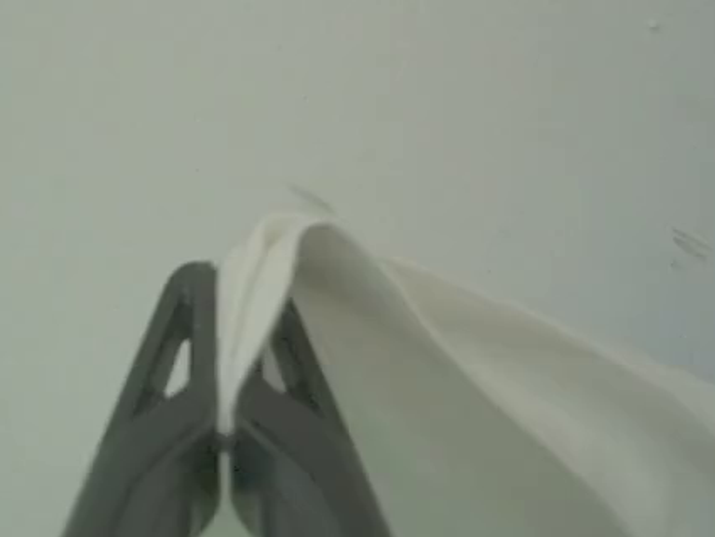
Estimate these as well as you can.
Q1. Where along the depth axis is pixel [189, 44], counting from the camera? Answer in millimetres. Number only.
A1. 213

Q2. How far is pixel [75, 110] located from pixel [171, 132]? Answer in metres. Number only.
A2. 0.03

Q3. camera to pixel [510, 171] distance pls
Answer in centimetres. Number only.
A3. 23

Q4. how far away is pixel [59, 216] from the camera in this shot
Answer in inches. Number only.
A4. 8

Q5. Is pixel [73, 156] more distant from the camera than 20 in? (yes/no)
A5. no

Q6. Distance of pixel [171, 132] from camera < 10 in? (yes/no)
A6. yes

